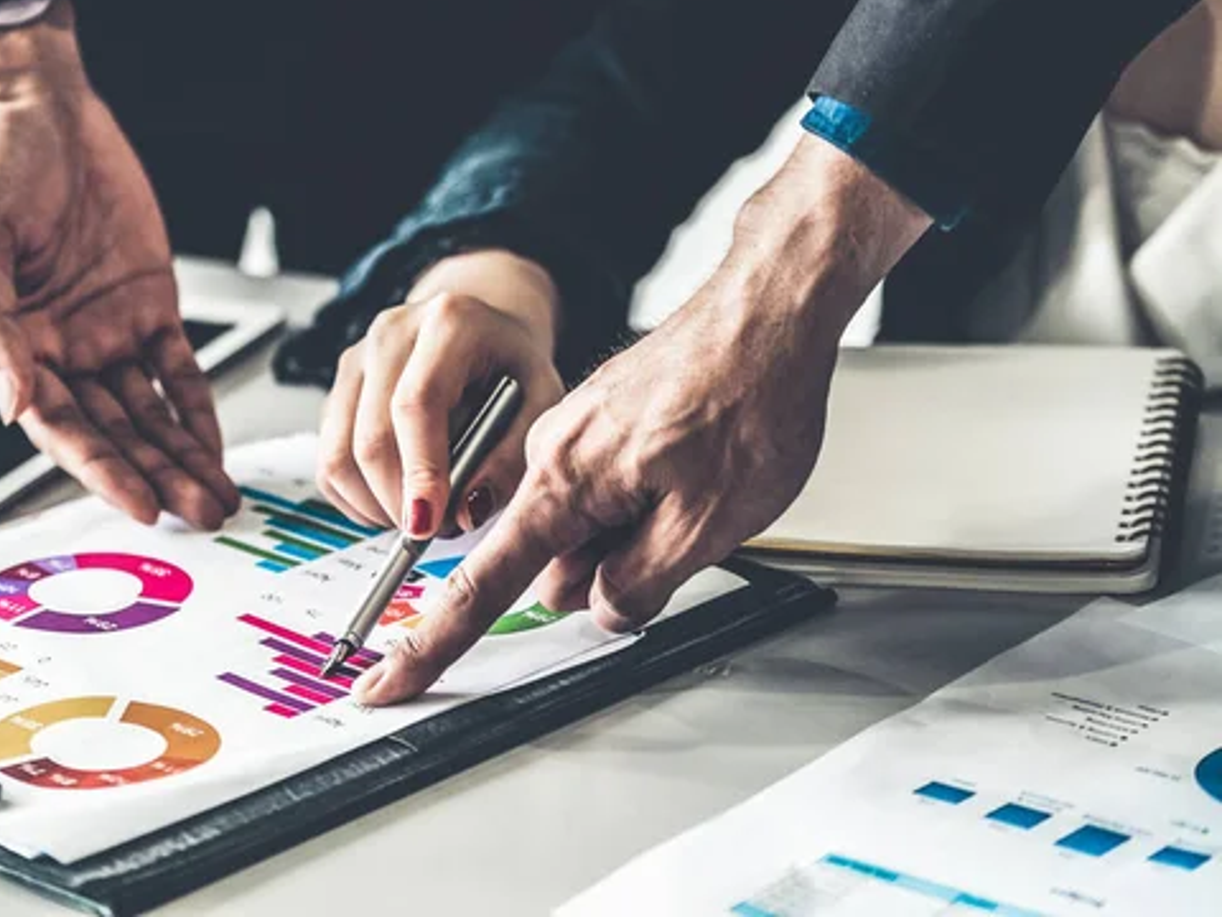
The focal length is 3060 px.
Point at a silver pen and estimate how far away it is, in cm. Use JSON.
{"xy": [418, 546], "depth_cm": 111.3}
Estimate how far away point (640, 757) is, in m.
1.023
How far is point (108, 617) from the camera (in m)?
1.097
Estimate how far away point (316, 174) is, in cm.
166.1
